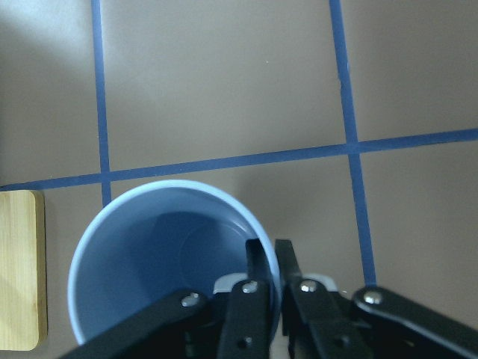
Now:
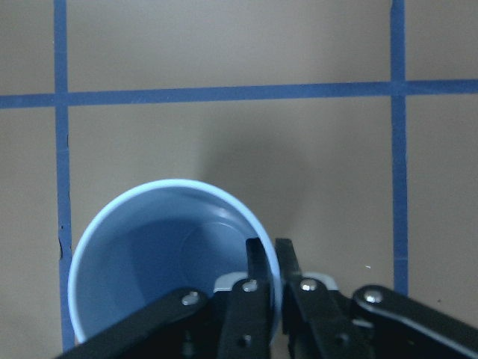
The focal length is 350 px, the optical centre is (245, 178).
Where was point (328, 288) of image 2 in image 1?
on the gripper
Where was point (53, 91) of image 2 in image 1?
[99, 171]
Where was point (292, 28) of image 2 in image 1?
[268, 111]
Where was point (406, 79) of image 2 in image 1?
[358, 141]
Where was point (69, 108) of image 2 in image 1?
[112, 182]
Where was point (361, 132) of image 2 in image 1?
[328, 184]
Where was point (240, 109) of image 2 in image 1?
[234, 174]
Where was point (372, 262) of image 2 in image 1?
[347, 286]
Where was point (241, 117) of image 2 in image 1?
[235, 180]
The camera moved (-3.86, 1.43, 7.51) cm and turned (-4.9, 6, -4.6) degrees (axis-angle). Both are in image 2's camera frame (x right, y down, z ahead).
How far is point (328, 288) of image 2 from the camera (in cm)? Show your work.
Same point in image 1: it moves with the camera, so can't triangulate
Depth ≈ 11.8 cm
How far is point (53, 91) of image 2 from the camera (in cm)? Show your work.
Same point in image 1: (99, 171)
Lens distortion: small
Without the rotation = (99, 171) rotated by (4.9, -6, 4.6) degrees = (55, 126)
Disparity in y = 126 - 91 = 35 px
Pixels from centre = 126 - 178 = -52 px
Depth = (focal length · move down - pixels from centre · move ahead) / disparity = (350 · 1.43 - (-52) · 7.51) / 35 = (500.5 - (-390.52)) / 35 = 891.02 / 35 = 25.5 cm
